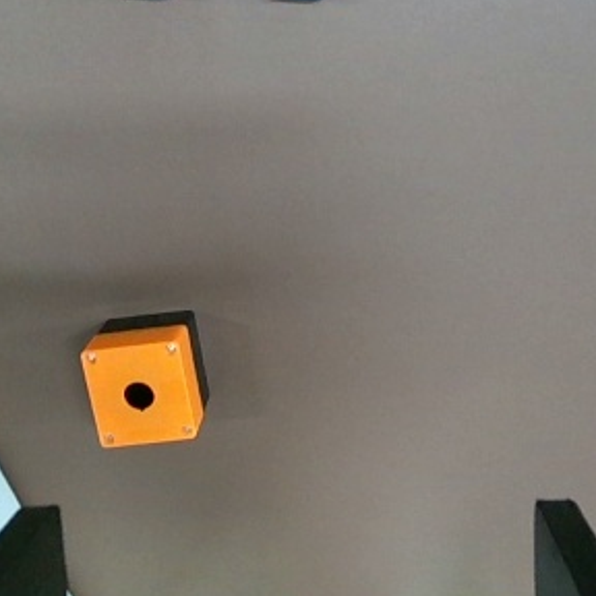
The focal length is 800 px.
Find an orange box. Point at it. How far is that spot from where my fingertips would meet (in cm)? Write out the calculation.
Where the fingertips would meet: at (299, 514), depth ~ 16.4 cm
Orange box: at (143, 365), depth ~ 57.4 cm
Ahead = object depth - fingertip depth = 57.4 - 16.4 = 41.0 cm
Right of the fingertips ~ -13.9 cm
Down from the fingertips ~ 4.3 cm
Straight-line distance = sqrt(ahead**2 + right**2 + down**2) = sqrt(41.0**2 + (-13.9)**2 + 4.3**2) = 43.5 cm
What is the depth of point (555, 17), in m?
0.57
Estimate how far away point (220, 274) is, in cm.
62.1
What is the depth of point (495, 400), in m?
0.65
